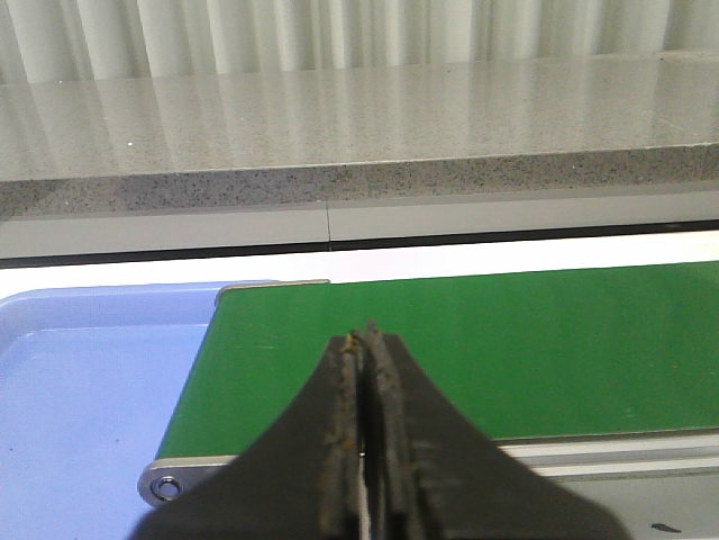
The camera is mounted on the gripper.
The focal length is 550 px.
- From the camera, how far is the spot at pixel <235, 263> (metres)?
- Somewhere near 0.555 m.
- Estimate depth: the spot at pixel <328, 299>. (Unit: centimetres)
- About 35.9 cm from the camera.
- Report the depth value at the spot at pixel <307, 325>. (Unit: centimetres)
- That's 33.5 cm.
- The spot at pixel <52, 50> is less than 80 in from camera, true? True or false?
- true
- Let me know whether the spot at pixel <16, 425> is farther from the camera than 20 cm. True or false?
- true
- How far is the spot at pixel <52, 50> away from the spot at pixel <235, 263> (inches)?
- ~28.3 in
